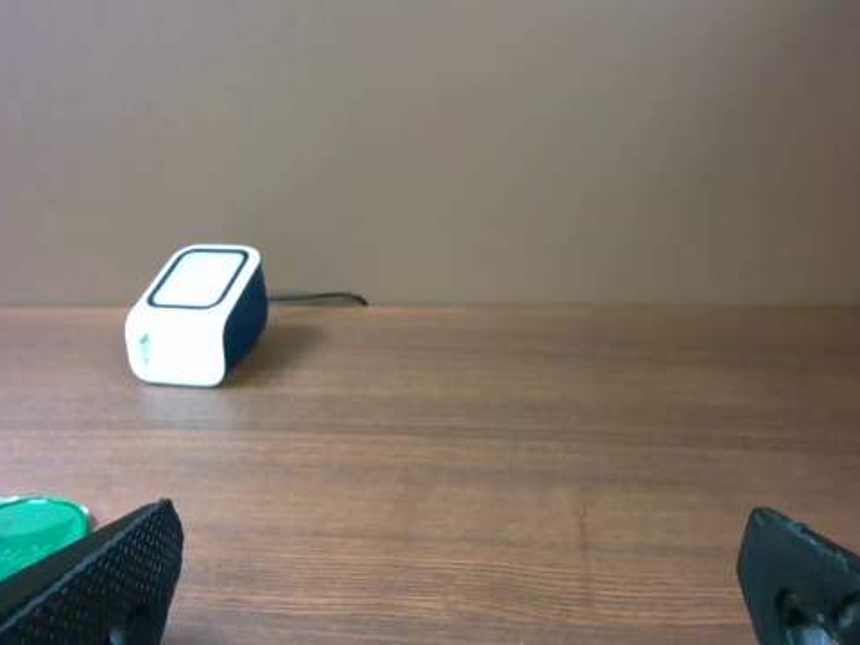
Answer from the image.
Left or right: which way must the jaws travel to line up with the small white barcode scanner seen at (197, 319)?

left

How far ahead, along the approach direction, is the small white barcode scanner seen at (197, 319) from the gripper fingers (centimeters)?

36.2 cm

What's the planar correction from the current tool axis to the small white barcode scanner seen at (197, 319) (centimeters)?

left 21.9 cm; down 12.7 cm

